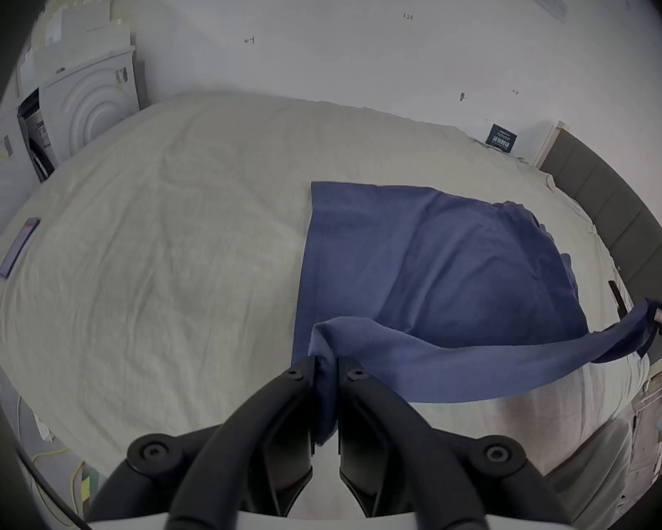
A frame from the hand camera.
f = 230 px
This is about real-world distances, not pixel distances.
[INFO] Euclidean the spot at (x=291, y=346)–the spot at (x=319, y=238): 143mm.
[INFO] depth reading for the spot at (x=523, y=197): 542mm.
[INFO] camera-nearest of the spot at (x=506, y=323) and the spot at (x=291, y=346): The spot at (x=291, y=346).
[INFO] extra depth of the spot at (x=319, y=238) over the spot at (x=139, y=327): 108mm.
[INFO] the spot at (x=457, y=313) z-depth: 269mm.
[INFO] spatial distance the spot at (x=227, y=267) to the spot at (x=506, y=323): 388mm.
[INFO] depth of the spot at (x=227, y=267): 262mm.
